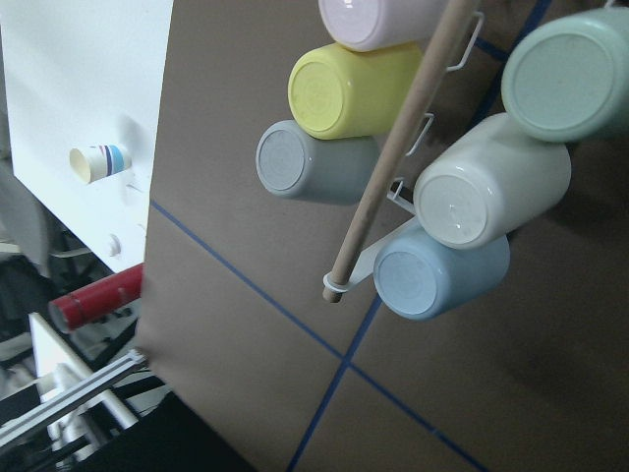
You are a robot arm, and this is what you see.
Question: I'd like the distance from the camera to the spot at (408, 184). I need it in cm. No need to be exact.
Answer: About 46 centimetres from the camera.

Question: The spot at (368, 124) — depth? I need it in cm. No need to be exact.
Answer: Around 31 centimetres.

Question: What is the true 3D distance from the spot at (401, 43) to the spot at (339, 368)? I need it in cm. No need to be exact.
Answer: It's about 42 centimetres.

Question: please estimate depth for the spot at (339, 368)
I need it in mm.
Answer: Roughly 607 millimetres.

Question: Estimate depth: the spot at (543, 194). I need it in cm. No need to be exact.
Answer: I'd say 28 centimetres.

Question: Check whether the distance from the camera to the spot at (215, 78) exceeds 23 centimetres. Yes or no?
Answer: Yes.

